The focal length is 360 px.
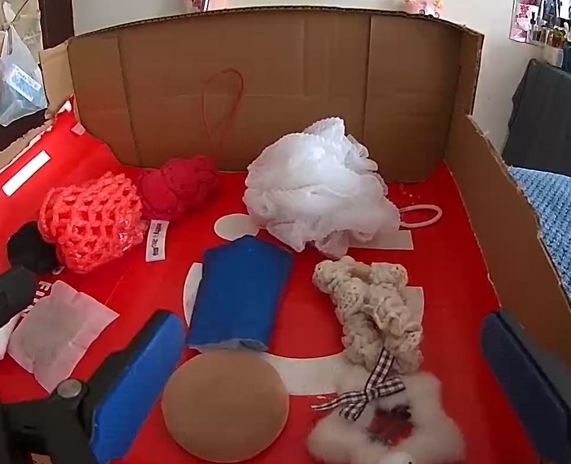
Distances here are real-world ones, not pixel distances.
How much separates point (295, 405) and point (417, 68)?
23.1 cm

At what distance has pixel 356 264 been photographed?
19.3cm

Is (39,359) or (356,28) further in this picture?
(356,28)

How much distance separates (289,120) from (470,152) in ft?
0.461

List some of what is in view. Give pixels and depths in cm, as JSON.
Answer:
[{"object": "box", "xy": [271, 78], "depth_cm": 25.8}, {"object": "blue pouch", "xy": [239, 299], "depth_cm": 17.8}, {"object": "fluffy white toy", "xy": [386, 440], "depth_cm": 11.7}]

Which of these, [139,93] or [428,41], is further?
[139,93]

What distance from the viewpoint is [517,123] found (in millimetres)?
1068

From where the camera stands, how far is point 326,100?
0.856 feet

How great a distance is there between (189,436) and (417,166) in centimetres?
25.1

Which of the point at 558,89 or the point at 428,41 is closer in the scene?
the point at 428,41

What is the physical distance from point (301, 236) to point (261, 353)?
67mm

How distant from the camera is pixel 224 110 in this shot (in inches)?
11.06

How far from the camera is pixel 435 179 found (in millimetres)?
270

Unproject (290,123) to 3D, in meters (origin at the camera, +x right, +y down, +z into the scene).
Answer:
(0.003, -0.086, 0.278)

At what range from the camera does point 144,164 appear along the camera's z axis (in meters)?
0.328

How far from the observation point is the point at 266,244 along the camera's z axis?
211mm

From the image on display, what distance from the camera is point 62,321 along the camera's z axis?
170 millimetres

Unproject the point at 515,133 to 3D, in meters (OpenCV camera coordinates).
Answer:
(0.837, -0.356, 1.092)
